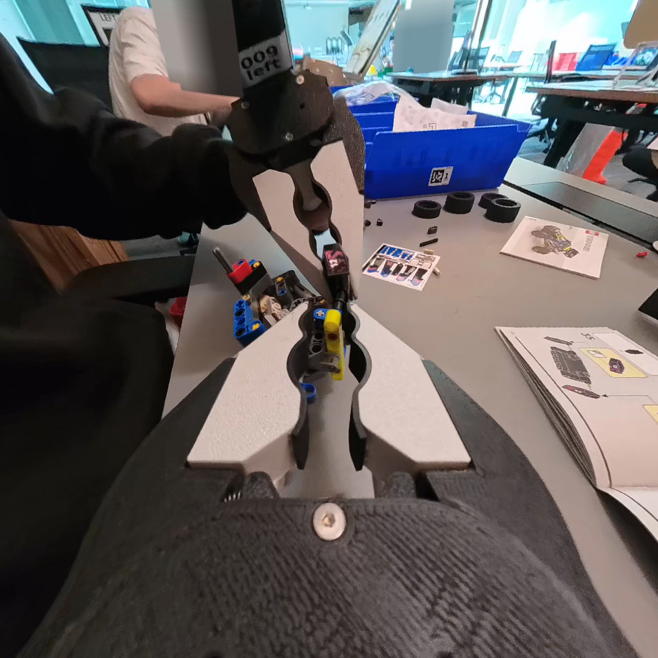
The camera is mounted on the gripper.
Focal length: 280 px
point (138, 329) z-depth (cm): 26.8
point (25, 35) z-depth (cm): 317.4
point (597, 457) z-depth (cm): 16.4
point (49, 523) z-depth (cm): 14.5
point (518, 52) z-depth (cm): 436.1
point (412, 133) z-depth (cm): 43.5
